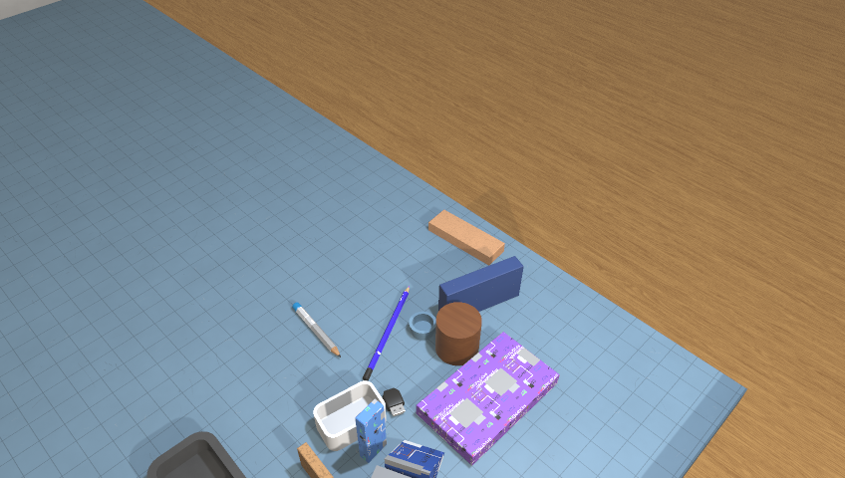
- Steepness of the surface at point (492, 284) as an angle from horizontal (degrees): 89
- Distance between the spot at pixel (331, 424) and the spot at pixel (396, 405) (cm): 7.0
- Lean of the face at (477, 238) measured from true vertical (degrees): 90
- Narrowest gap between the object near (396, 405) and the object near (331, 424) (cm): 0.4
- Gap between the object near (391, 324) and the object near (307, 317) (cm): 3.3
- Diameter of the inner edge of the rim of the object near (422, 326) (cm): 2.5
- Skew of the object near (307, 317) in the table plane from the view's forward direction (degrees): 39
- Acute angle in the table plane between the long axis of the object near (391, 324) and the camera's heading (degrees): 19
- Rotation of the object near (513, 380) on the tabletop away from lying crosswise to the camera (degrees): 44
